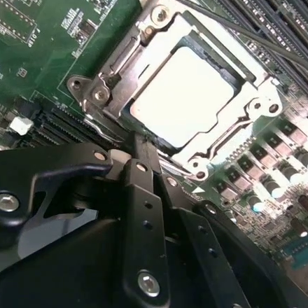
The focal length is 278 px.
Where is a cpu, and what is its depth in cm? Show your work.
Position in the image: (189, 94)
Edges: (156, 134), (212, 66)
Size in the image = √((212 − 156)² + (134 − 66)²) = 88 px
Actual size ≈ 4.4 cm
Depth = focal length × actual size / size in the image = 278 × 4.4 / 88 = 13.9 cm
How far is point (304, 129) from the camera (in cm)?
16.4
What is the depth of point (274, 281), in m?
0.087
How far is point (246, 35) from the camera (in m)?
0.134
